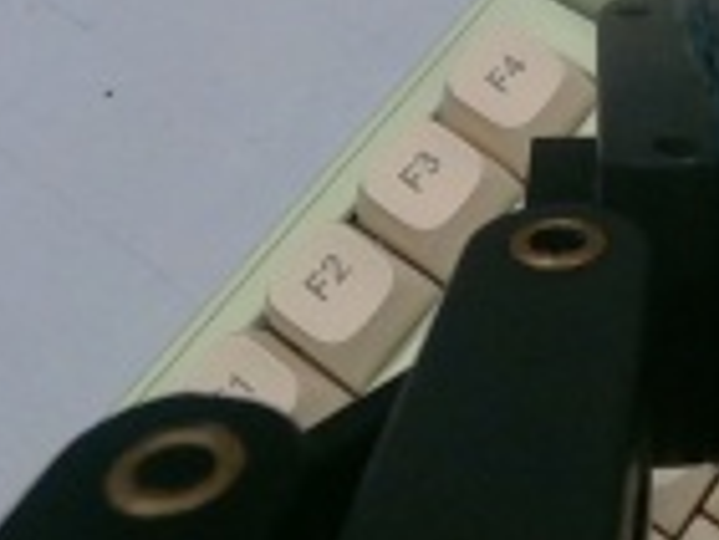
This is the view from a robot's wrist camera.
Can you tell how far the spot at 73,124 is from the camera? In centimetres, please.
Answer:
23.8 cm
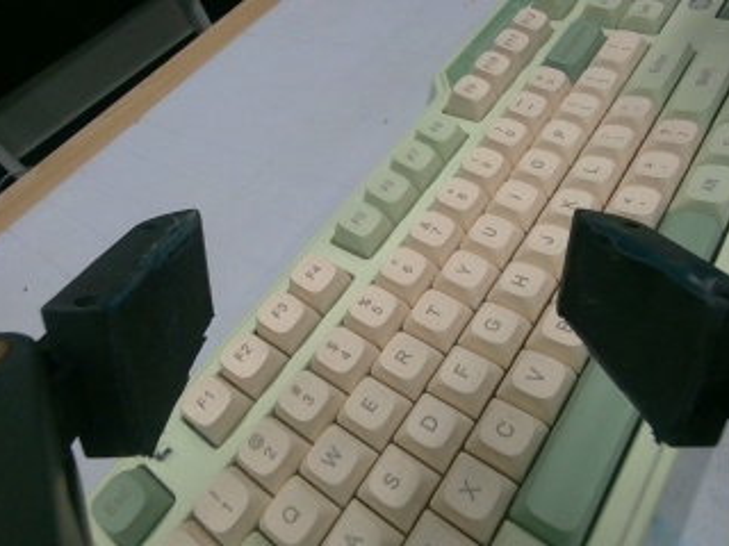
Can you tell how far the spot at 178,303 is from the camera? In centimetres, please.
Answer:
9.1 cm
